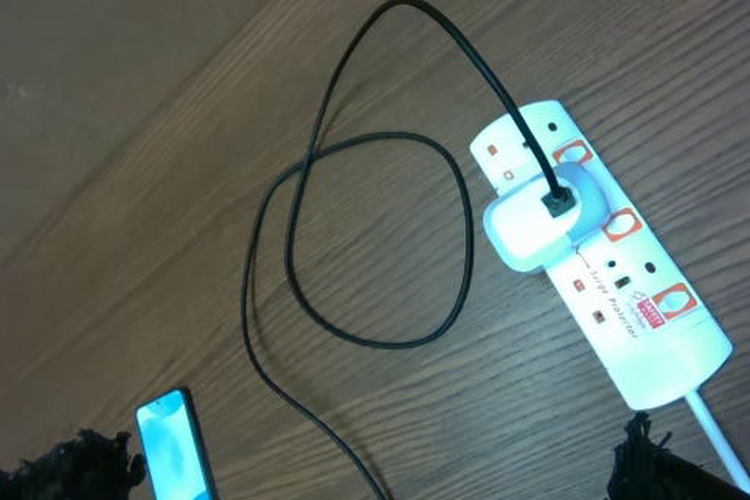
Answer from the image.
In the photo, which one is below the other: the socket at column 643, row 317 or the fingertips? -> the fingertips
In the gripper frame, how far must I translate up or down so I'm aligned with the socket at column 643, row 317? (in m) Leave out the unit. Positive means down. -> +0.073
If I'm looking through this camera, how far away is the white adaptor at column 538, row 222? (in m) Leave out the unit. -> 0.297
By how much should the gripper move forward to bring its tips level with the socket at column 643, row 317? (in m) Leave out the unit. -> 0.188
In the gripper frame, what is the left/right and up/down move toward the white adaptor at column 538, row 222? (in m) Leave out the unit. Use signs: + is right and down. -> (+0.096, +0.023)
